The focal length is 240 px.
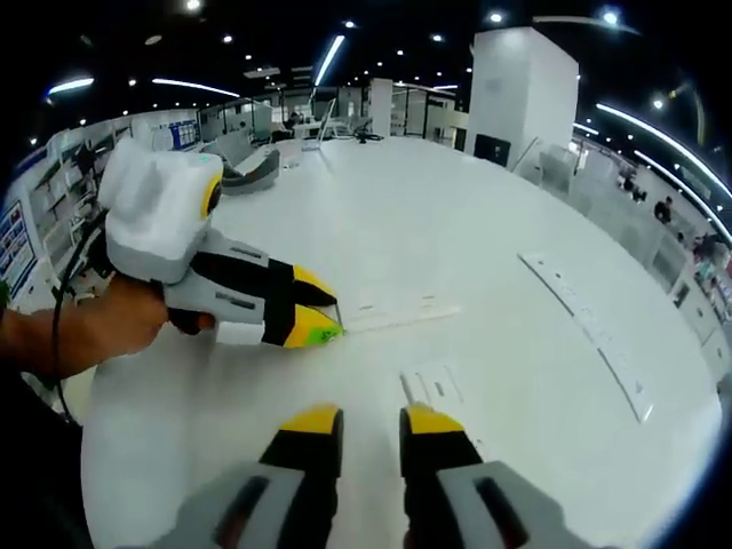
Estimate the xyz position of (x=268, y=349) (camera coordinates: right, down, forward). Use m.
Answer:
(-0.079, 0.047, 0.176)

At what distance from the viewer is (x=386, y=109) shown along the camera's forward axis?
4591 millimetres

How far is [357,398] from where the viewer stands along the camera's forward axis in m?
0.150

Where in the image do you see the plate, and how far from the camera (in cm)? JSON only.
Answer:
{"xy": [432, 386], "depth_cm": 15.8}

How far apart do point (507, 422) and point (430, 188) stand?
491 mm

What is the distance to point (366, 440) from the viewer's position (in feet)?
0.420

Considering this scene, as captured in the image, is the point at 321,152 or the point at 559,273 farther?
the point at 321,152

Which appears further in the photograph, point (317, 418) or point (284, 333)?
point (284, 333)

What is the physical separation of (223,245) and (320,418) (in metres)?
0.145

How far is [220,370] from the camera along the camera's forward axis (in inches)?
6.16

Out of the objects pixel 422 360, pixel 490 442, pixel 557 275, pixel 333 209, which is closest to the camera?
pixel 490 442

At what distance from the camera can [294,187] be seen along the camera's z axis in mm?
474

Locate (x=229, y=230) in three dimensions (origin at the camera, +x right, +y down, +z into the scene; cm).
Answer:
(-21.9, -9.5, 32.7)

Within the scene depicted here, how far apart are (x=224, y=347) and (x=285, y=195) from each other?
36.1 centimetres

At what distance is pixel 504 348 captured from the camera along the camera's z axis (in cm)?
18.2

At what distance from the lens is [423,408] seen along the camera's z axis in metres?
0.098

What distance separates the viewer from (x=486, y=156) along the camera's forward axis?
82.22 inches

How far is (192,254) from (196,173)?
0.051 meters

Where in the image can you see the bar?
(583,326)
